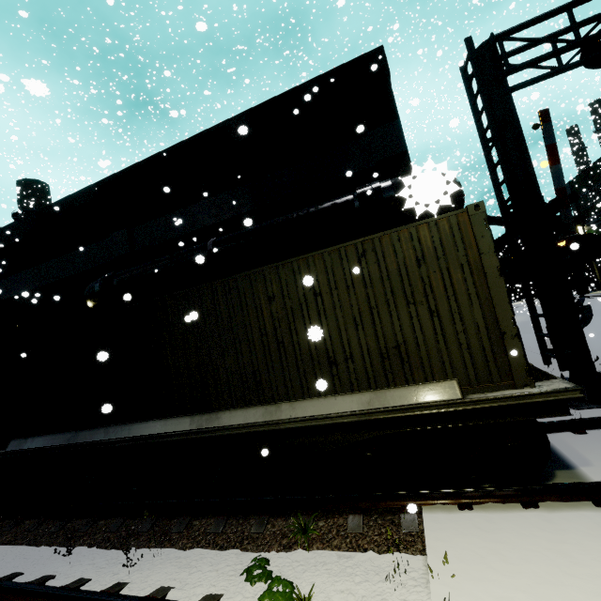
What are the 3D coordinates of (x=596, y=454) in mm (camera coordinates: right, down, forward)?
(4649, 2409, 4715)

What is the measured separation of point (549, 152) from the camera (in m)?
8.41

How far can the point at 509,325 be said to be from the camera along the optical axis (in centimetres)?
412

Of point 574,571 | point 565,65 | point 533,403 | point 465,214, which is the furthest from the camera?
point 565,65

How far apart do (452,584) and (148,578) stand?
3.88 metres

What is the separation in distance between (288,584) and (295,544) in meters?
1.37

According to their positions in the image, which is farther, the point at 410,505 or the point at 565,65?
the point at 565,65

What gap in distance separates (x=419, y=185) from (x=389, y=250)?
12.9 ft

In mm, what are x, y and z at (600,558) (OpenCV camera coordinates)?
(2995, 2573, 3000)

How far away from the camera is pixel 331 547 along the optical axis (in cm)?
410

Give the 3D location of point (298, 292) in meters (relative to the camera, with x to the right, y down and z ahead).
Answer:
(-0.04, -0.14, 5.17)

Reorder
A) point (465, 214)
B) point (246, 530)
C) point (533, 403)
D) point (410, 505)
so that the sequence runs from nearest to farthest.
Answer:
point (410, 505), point (533, 403), point (465, 214), point (246, 530)

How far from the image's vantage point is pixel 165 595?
371 centimetres

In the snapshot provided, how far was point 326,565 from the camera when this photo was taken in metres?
3.78

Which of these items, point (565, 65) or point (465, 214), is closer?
point (465, 214)

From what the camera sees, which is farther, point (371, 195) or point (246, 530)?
point (371, 195)

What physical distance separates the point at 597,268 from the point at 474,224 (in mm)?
50213

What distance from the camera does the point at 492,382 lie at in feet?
13.8

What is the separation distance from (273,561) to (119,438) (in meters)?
3.95

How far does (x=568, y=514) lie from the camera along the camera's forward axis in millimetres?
3643

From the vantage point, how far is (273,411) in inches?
202

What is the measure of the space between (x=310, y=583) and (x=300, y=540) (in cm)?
75

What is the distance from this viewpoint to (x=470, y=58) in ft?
23.9
